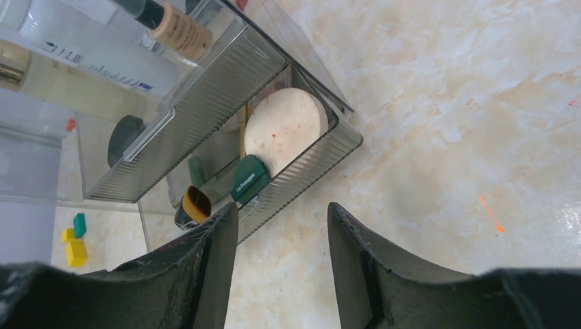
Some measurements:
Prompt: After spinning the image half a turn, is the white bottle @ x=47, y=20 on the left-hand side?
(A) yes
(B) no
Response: B

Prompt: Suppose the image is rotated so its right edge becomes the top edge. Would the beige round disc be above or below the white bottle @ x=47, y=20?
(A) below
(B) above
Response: B

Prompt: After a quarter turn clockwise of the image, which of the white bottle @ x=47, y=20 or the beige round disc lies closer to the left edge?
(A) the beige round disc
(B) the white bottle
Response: A

